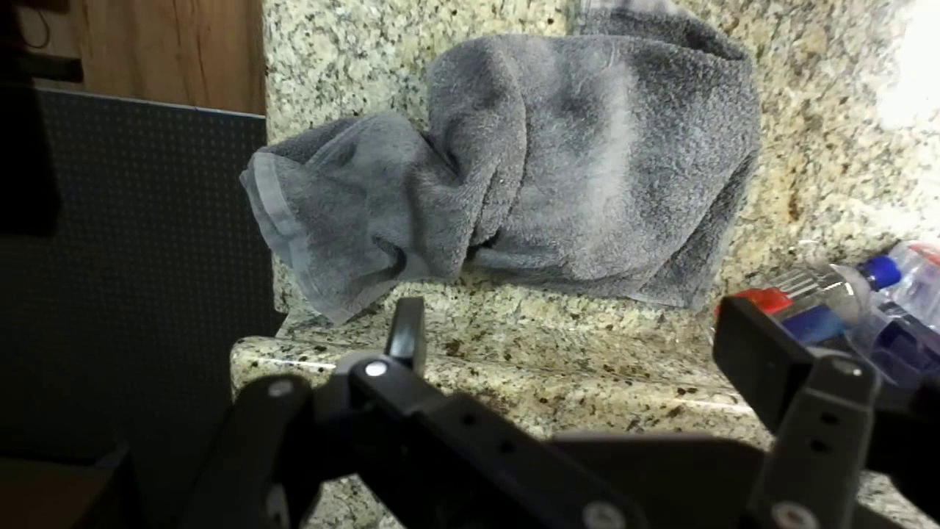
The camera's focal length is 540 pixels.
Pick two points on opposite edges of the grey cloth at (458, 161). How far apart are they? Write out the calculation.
True span ≈ 47.3 cm
Edges: (243, 171), (758, 149)
Span in the image = √((758 - 243)² + (171 - 149)²) = 515 px
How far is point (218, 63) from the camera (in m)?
1.30
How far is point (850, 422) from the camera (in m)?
0.09
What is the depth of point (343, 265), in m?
0.50
